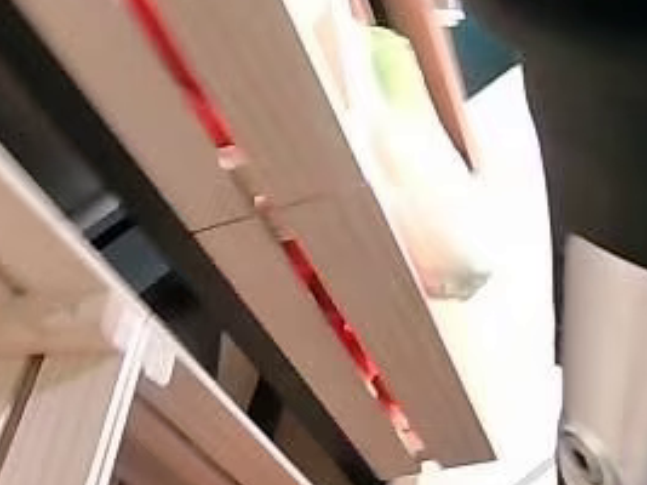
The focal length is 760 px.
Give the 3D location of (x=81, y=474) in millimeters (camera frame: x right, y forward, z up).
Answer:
(-130, 412, -122)

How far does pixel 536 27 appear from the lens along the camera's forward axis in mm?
62

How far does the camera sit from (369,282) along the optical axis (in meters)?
0.567

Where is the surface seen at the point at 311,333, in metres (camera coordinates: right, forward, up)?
(-0.012, 0.619, -0.071)

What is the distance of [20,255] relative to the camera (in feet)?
1.414

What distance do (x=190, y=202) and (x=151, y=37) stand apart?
5.09 inches

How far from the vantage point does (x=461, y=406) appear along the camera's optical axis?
0.723m

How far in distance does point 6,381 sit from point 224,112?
0.212 m

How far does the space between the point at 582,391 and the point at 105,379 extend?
388mm

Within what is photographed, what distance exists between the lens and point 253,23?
1.236ft

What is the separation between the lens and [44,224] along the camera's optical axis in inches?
16.20

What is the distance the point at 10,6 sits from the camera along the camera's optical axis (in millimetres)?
359

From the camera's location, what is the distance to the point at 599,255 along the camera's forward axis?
8.0cm

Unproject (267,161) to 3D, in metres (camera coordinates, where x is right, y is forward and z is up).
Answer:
(-0.034, 0.456, 0.049)

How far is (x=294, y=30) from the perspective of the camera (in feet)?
1.256
